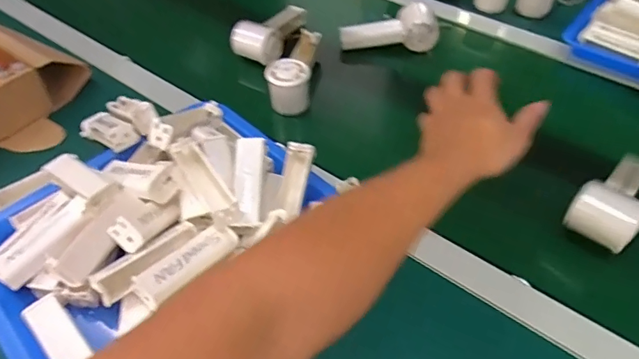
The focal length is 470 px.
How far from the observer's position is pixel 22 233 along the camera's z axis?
0.480 meters

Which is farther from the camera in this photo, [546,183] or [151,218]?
[546,183]

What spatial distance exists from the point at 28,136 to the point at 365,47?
512mm

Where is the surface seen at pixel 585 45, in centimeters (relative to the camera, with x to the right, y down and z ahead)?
(40.9, -20.7, 71.9)

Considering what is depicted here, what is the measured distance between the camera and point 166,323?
0.750 ft

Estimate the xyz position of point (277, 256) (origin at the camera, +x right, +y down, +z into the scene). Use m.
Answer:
(-0.024, 0.044, 0.268)

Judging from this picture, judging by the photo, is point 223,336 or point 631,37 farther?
point 631,37

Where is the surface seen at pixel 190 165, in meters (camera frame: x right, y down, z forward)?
(-0.137, -0.015, 0.494)

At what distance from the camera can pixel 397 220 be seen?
0.341 metres

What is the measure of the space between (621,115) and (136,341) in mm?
914

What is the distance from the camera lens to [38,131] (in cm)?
66.0

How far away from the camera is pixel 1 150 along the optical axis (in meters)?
0.632

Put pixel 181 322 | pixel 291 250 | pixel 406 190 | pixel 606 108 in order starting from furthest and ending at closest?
pixel 606 108 → pixel 406 190 → pixel 291 250 → pixel 181 322

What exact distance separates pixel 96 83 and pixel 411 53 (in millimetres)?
511

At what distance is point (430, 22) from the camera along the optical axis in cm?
71.7

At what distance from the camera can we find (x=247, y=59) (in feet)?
2.418

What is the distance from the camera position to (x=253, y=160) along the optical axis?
498 millimetres

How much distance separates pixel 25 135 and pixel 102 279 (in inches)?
13.60

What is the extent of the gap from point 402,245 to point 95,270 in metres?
0.293

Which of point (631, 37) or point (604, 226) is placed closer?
point (604, 226)

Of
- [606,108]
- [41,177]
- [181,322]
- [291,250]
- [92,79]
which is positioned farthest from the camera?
[606,108]

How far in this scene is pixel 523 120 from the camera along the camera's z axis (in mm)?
438
